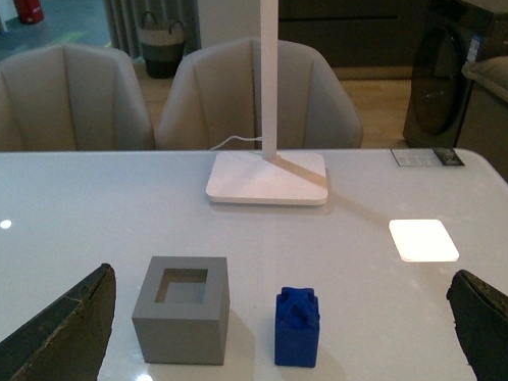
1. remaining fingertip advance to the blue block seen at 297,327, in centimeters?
About 21.2 centimeters, forward only.
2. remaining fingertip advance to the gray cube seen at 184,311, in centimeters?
About 22.1 centimeters, forward only.
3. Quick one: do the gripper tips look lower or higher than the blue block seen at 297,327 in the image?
The gripper tips are higher in the image.
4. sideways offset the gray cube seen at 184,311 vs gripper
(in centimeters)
Best guess: 7.5 centimeters to the left.
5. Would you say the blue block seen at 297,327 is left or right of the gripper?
The blue block seen at 297,327? right.
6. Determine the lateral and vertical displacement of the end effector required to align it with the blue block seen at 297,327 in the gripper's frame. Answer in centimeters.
Shift 4.0 centimeters to the right and 25.7 centimeters down.
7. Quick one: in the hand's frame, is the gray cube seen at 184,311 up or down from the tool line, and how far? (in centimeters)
The gripper's vertical error to the gray cube seen at 184,311, expressed in its own frame, is 24.3 centimeters down.
